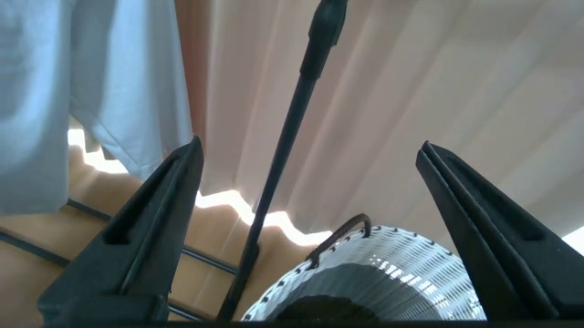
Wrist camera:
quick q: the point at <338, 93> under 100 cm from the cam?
yes
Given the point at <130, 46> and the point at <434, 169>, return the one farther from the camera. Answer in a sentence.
Seen from the camera, of the point at <130, 46> and the point at <434, 169> the further one is the point at <130, 46>.
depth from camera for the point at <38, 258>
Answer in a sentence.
The estimated depth of the point at <38, 258> from the camera is 77 cm.
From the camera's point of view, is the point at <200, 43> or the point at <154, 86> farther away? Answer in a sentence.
Given the point at <154, 86> and the point at <200, 43>, the farther one from the lens is the point at <200, 43>.
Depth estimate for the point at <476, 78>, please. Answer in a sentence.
The estimated depth of the point at <476, 78> from the camera is 63 cm.
